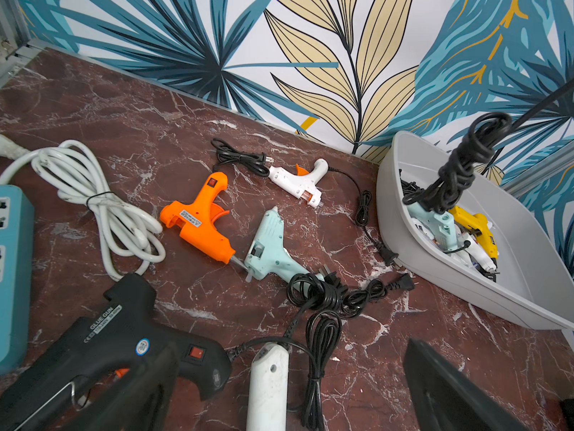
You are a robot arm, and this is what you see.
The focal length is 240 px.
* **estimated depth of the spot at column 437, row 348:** 39.1 cm
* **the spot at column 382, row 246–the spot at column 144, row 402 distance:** 44.1 cm
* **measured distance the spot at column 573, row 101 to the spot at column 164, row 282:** 88.9 cm
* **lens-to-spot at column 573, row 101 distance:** 53.4 cm
